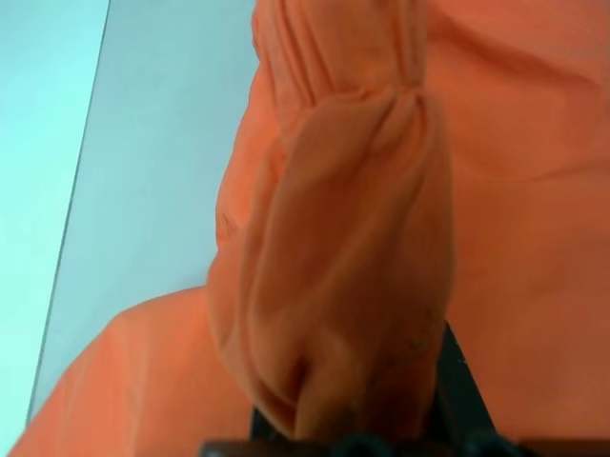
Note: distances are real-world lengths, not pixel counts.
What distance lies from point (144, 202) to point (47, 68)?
25.7 centimetres

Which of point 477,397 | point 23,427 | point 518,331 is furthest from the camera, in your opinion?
point 23,427

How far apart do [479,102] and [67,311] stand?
0.987ft

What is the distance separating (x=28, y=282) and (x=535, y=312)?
0.348m

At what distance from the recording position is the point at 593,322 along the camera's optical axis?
0.141 metres

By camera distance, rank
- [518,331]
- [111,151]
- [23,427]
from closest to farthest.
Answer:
[518,331], [23,427], [111,151]

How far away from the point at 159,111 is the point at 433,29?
0.792 feet

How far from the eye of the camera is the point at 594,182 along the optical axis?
149mm

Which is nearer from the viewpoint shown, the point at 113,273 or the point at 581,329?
the point at 581,329

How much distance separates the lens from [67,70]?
15.89 inches

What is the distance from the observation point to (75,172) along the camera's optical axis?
0.338 metres

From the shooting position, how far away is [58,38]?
434mm

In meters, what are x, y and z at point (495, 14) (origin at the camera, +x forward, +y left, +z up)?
(0.177, -0.090, 0.101)

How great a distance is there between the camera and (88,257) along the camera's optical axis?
0.292 meters

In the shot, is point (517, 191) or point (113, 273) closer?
point (517, 191)

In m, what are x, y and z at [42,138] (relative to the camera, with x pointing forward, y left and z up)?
(0.371, 0.258, 0.089)

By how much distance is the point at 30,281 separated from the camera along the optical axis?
301 millimetres

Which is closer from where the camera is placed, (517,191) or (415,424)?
(415,424)

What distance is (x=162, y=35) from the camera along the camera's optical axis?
375 millimetres

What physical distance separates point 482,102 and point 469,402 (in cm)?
14.7

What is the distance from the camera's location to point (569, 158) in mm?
153

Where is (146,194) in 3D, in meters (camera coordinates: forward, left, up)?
(0.298, 0.124, 0.026)

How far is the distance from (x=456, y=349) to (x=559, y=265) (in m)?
0.094
